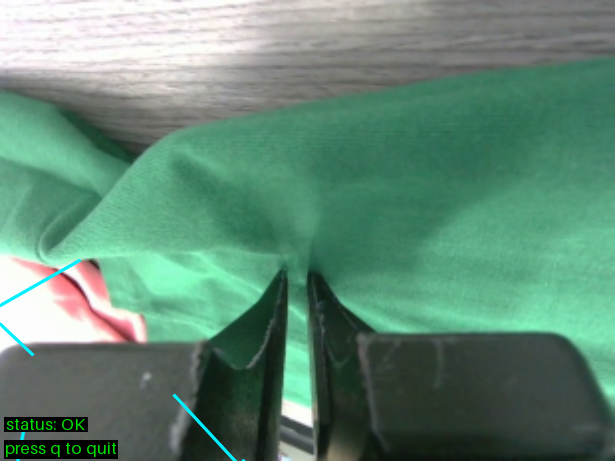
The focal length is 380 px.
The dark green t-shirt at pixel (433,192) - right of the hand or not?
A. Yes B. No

A

